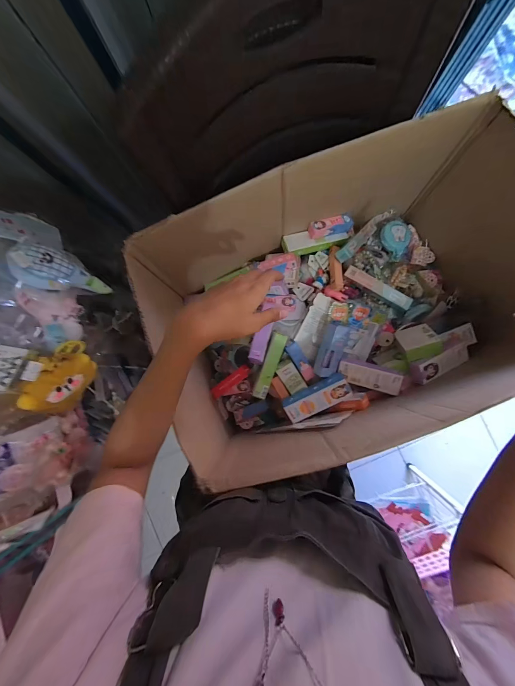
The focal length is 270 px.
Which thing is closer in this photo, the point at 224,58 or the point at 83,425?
the point at 224,58

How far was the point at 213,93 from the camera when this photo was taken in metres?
0.313

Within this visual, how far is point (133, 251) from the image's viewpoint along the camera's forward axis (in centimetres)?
38.2

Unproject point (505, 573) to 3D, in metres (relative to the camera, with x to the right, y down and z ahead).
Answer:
(0.255, 0.237, 0.280)

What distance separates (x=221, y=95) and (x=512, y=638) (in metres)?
0.590

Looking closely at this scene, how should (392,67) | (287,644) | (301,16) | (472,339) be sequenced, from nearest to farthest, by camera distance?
(287,644)
(301,16)
(392,67)
(472,339)

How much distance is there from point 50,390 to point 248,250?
379 millimetres

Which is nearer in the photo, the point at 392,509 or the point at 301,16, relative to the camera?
the point at 301,16

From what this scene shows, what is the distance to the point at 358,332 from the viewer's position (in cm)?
52.8

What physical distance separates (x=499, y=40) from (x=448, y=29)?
1686 millimetres

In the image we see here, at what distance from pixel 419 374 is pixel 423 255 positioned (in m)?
0.265

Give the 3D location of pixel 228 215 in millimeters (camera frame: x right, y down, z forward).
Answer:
(-44, -196, 419)

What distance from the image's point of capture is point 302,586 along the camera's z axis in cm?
21.5

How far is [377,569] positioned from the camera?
223 mm

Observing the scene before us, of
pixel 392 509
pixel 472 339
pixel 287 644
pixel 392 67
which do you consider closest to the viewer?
pixel 287 644

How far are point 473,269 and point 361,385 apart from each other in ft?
0.969

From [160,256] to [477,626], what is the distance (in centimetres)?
54.0

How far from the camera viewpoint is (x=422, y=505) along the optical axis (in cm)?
105.0

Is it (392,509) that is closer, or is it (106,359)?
(106,359)

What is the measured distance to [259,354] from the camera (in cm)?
48.1

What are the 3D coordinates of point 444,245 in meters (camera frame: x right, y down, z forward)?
(0.372, -0.194, 0.542)

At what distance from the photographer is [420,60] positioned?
32.1 cm

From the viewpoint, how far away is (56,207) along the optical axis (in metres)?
0.596
